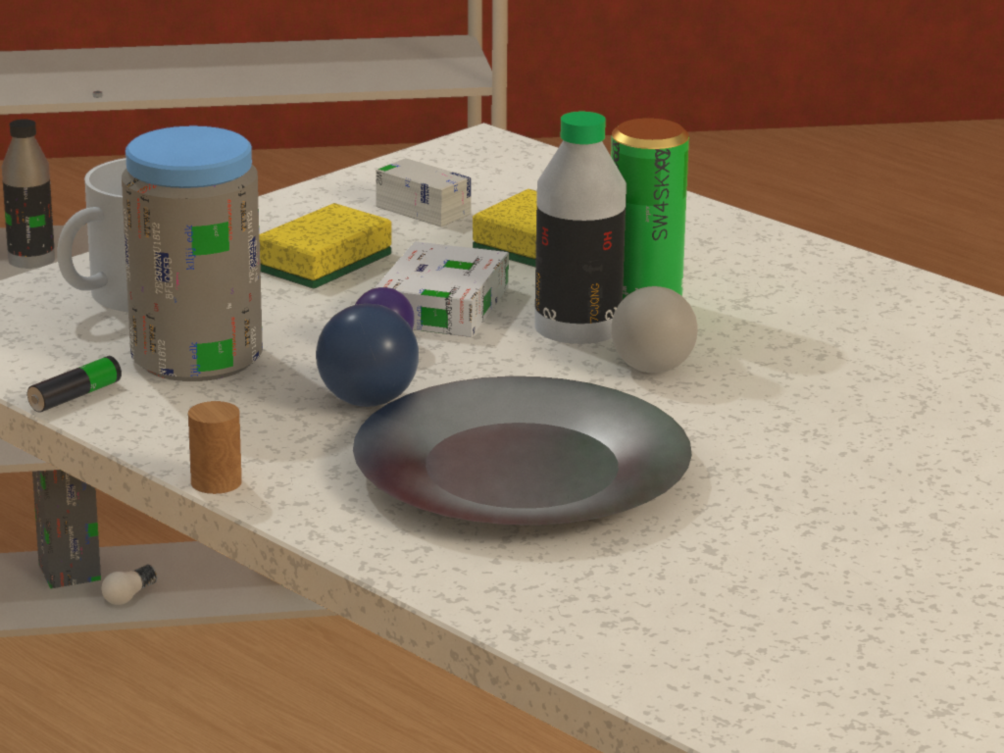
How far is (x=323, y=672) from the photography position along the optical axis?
10.597 feet

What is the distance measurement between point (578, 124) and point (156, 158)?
0.283 metres

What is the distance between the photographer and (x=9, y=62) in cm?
316.3

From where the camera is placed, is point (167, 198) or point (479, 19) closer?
point (167, 198)

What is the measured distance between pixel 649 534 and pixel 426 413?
0.640 ft

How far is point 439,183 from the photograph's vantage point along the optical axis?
203.6cm

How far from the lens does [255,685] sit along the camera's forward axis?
3199mm

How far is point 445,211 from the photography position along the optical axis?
2037mm

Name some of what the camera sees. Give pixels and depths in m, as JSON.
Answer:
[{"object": "box", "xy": [423, 192], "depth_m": 2.039}, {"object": "sponge", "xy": [325, 245], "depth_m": 1.929}]

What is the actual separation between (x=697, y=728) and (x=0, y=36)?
3.582m

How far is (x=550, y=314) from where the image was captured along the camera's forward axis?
6.043ft

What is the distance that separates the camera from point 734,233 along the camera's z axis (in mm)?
2033

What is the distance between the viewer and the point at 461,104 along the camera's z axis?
194.08 inches

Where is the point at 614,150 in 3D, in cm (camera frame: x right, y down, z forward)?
(7.7, -15.4, 184.1)

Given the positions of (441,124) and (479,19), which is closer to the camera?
(479,19)

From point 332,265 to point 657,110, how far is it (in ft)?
10.209

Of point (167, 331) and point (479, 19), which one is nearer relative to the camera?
point (167, 331)

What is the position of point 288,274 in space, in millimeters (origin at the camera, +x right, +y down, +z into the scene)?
(-153, -74, 1937)
